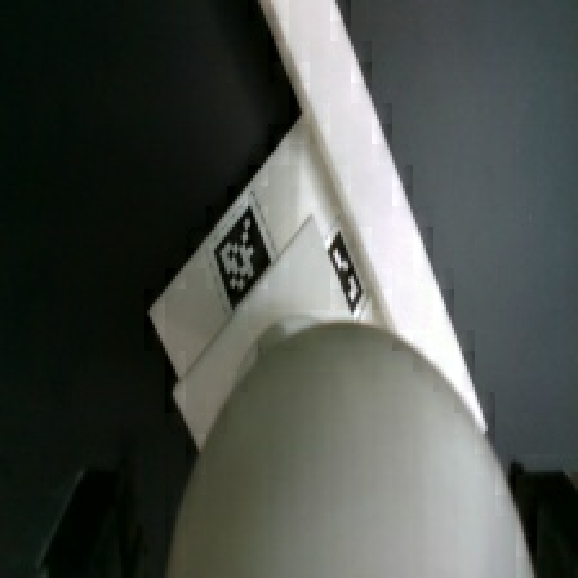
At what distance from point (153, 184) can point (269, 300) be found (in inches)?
3.22

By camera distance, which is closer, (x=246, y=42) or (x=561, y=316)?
(x=246, y=42)

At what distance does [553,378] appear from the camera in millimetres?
214

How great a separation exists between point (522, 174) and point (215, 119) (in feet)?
0.490

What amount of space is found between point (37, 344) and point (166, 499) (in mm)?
71

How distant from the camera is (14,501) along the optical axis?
7.59 inches

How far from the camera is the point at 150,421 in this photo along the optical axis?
0.195 metres

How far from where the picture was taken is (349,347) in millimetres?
68

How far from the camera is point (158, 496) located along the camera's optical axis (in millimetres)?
199

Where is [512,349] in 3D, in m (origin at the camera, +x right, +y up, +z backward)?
(0.112, -0.019, -0.210)

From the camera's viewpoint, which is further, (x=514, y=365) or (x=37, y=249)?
(x=514, y=365)

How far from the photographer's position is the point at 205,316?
0.588 feet

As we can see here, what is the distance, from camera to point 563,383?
0.215 meters

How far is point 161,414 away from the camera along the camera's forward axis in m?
0.195

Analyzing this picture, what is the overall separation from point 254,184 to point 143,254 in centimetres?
5.5

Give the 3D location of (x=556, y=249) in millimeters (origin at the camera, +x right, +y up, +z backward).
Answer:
(133, 10, -207)

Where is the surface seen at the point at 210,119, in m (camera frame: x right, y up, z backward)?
(-0.037, 0.042, -0.184)

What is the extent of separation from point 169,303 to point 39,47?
8.2cm

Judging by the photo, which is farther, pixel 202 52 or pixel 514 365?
pixel 514 365

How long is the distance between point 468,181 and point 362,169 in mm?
68

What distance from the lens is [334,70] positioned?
15.7 cm
